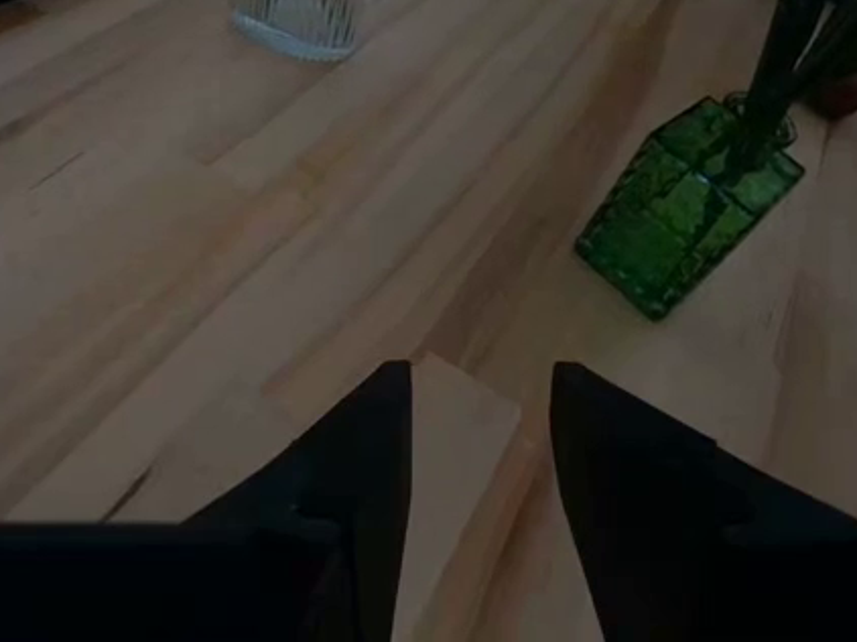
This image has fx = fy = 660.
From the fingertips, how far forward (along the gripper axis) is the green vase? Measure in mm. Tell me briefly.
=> 159 mm along the approach axis.
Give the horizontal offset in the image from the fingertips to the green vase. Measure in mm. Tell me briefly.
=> For the green vase: 89 mm to the right.
